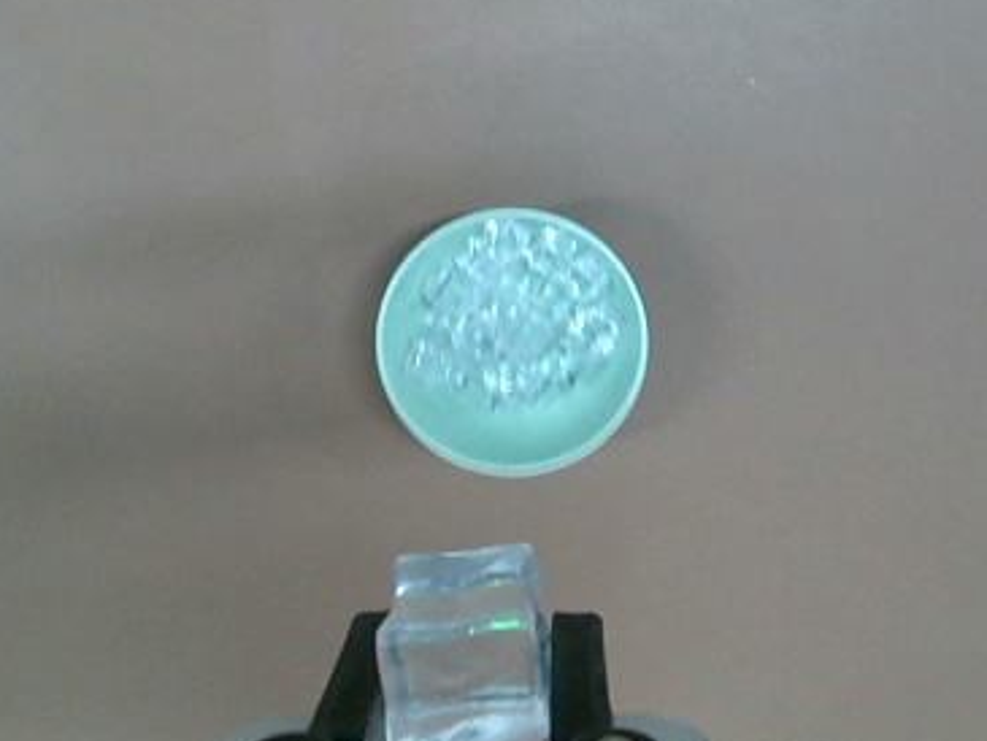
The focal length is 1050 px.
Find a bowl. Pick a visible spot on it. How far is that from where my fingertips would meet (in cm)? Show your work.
Where the fingertips would meet: pixel (475, 669), depth ≈ 16.4 cm
Bowl: pixel (417, 398), depth ≈ 53.6 cm
Ahead = object depth − fingertip depth = 53.6 − 16.4 = 37.2 cm
Right of the fingertips ≈ -5.4 cm
Down from the fingertips ≈ -0.3 cm
Total distance = √(ahead² + right² + down²) = √(37.2² + (-5.4)² + (-0.3)²) = 37.6 cm
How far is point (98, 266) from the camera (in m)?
0.558
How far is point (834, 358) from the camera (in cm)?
57.0
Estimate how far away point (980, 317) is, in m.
0.567
